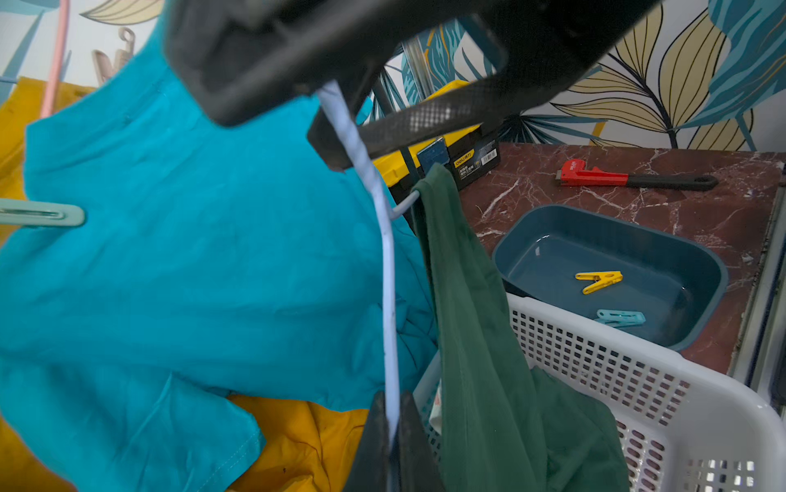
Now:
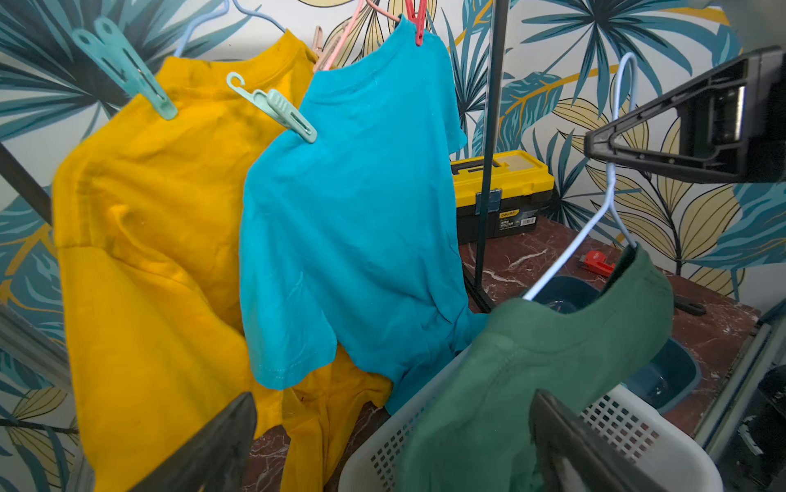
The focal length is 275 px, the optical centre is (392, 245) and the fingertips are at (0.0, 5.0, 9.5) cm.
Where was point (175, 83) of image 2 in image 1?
out of view
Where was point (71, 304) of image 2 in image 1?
out of view
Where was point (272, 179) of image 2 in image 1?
[24, 306]
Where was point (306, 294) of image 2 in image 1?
[185, 401]
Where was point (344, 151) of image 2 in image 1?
[152, 207]
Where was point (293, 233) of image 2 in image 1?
[117, 347]
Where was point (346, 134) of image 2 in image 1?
[144, 185]
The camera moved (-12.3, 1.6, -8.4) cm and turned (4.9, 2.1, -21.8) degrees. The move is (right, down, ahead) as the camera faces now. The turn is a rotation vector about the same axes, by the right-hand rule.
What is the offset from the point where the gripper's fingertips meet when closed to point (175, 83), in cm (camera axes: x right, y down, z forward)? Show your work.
Same point in image 1: out of view, so can't triangulate
Depth ~ 20.3 cm
Right of the camera ~ -16.0 cm
Down from the camera ~ -11.1 cm
From the fingertips = (right, down, depth) - fingertips = (-16.0, -11.1, 20.3) - (0.0, 5.0, 9.5) = (-16.0, -16.1, 10.8) cm
Between the fingers? no
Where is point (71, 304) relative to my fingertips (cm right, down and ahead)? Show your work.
Same point in image 1: out of view, so can't triangulate
Depth ~ 14.5 cm
Right of the camera ~ -16.9 cm
Down from the camera ~ 2.9 cm
From the fingertips = (right, down, depth) - fingertips = (-16.9, 2.9, 14.5) - (0.0, 5.0, 9.5) = (-16.9, -2.1, 5.0) cm
Between the fingers? no
